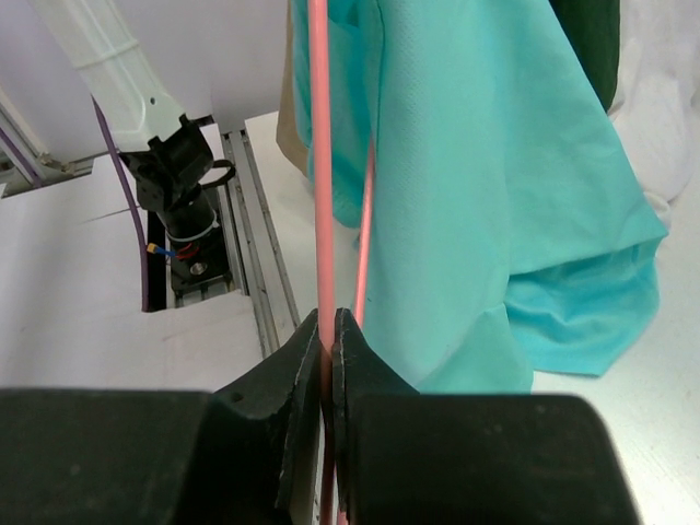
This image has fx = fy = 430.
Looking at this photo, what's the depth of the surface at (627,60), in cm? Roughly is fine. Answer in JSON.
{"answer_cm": 45}
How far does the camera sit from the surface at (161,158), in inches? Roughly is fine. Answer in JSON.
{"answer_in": 17}
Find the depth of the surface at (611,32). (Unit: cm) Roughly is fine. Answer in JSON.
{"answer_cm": 33}
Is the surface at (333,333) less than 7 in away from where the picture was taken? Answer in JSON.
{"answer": true}
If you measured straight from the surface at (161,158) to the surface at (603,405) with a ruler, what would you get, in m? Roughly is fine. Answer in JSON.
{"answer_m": 0.46}
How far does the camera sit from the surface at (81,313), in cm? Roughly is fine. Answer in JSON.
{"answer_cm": 50}
